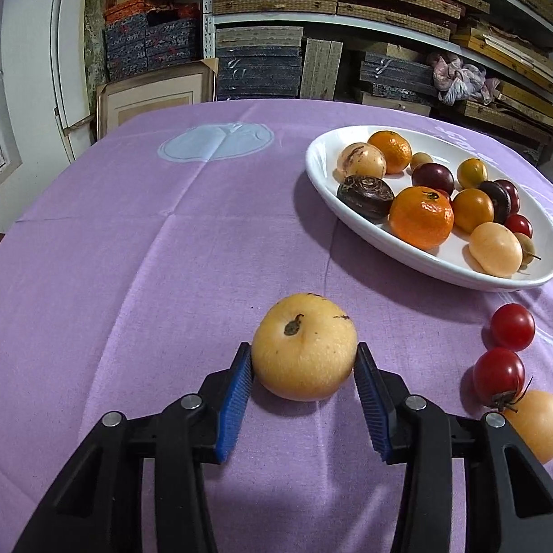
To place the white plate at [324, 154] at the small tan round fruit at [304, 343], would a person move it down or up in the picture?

Down.

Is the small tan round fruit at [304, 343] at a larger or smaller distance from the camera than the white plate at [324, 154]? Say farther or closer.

Closer.

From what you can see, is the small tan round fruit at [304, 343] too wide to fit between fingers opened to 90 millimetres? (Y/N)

N.

